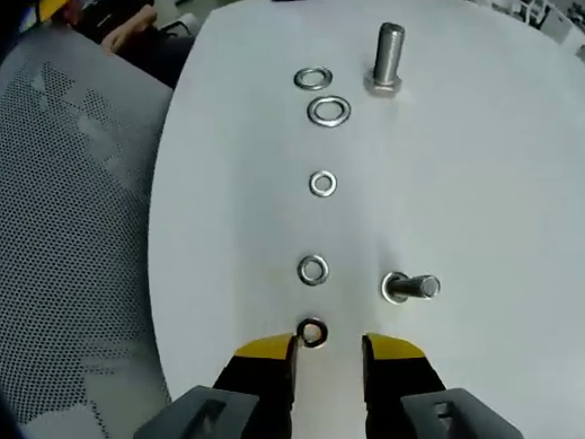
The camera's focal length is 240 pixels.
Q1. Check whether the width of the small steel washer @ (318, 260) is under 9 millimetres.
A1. no

